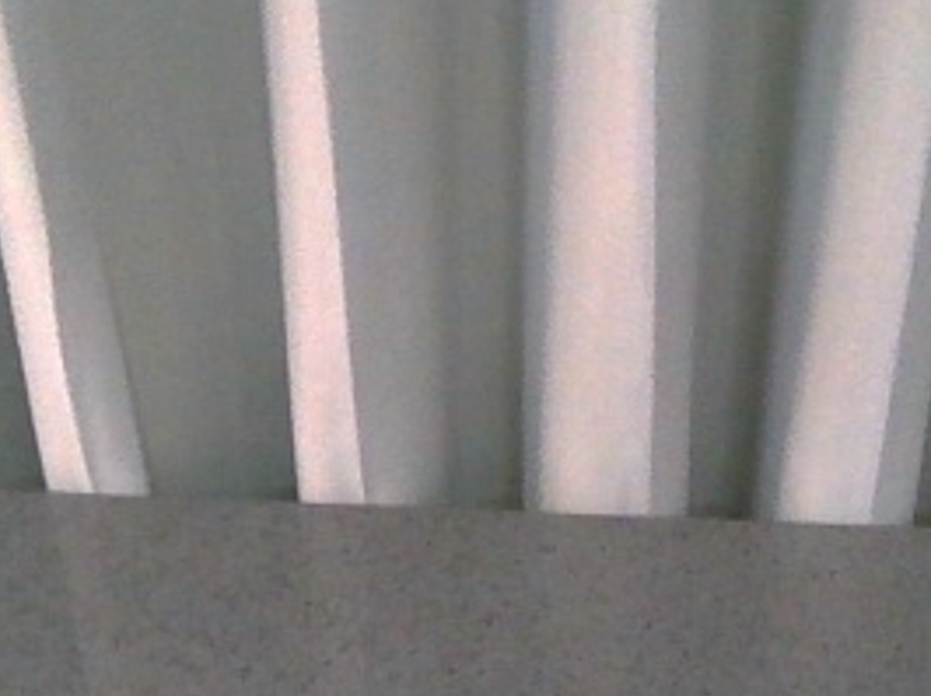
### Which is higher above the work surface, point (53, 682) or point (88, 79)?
Point (88, 79) is higher.

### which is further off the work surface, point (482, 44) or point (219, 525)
It's point (482, 44).

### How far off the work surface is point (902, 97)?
It's 201 mm up.

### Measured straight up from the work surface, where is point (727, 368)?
It's 61 mm up.

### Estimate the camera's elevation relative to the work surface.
The camera is at 340 mm.

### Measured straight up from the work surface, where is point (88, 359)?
Its height is 74 mm.

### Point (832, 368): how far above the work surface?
Its height is 76 mm.

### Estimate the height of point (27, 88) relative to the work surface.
Its height is 203 mm.

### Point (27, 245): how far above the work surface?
Its height is 133 mm.

